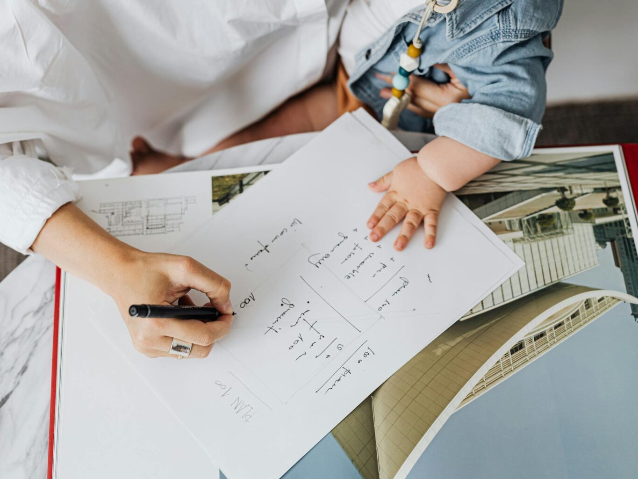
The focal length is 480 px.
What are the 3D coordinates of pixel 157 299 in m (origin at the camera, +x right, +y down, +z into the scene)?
(-0.15, 0.06, 0.46)

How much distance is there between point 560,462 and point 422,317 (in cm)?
18

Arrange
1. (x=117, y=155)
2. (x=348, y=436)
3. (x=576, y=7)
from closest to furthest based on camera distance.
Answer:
(x=348, y=436)
(x=117, y=155)
(x=576, y=7)

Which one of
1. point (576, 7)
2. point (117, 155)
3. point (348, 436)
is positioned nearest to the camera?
point (348, 436)

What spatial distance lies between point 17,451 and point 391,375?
378mm

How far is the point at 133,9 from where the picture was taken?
1.74ft

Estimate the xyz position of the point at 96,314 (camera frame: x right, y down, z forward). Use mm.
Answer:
(-228, 77, 500)

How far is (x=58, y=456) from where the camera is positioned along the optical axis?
0.46 m

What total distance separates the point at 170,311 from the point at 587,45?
46.0 inches

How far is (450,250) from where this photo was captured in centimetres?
52

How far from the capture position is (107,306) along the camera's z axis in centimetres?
50

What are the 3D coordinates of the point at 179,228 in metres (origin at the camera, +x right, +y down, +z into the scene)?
(-0.15, -0.01, 0.54)

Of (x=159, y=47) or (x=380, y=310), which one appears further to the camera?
(x=159, y=47)

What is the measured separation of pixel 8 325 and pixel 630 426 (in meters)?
0.65

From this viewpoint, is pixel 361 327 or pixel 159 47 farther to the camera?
pixel 159 47

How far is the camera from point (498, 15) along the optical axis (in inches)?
20.4

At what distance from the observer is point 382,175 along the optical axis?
55 centimetres

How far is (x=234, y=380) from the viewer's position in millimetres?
470

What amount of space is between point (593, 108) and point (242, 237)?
3.29 ft

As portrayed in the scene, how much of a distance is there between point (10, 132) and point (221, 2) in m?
0.26

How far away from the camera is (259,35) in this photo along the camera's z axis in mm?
602

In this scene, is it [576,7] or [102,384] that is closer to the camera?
[102,384]

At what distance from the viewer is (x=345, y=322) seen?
0.49 meters
